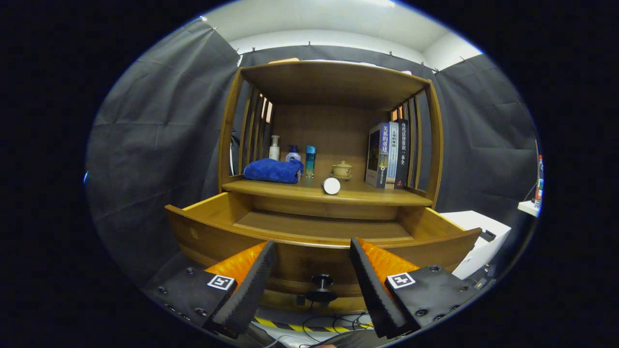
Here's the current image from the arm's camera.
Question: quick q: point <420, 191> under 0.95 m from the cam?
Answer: Yep

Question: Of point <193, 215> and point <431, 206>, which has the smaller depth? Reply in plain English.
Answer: Of the two, point <193, 215> and point <431, 206>, the one nearest the camera is point <193, 215>.

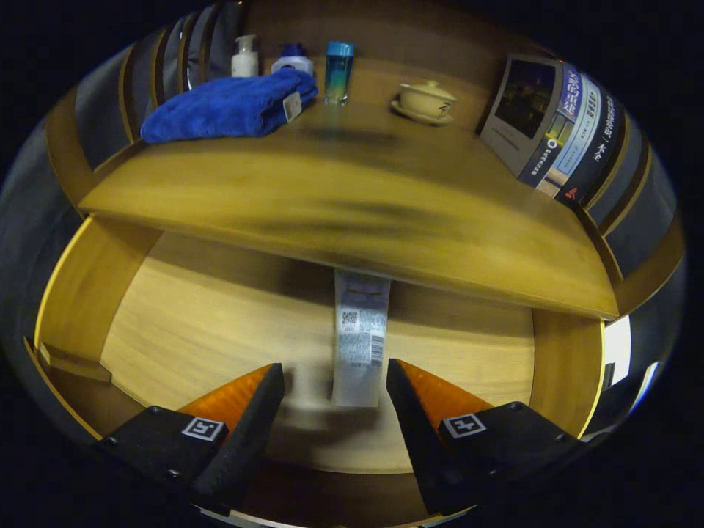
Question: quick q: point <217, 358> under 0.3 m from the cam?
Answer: Yep

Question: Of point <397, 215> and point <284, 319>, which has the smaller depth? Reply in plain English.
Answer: Of the two, point <397, 215> and point <284, 319>, the one nearest the camera is point <397, 215>.

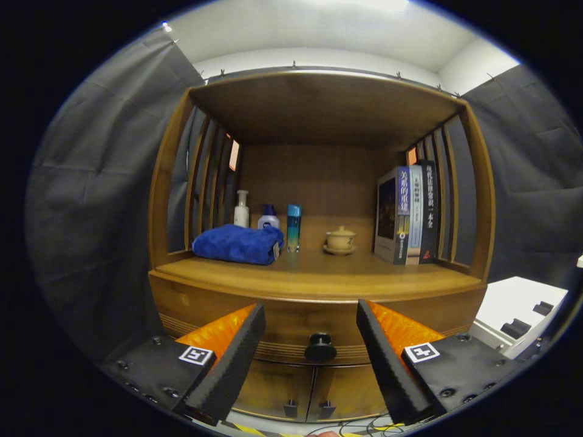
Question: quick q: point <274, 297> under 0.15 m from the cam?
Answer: Nope

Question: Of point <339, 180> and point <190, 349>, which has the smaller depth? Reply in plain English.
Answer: Of the two, point <339, 180> and point <190, 349>, the one nearest the camera is point <190, 349>.

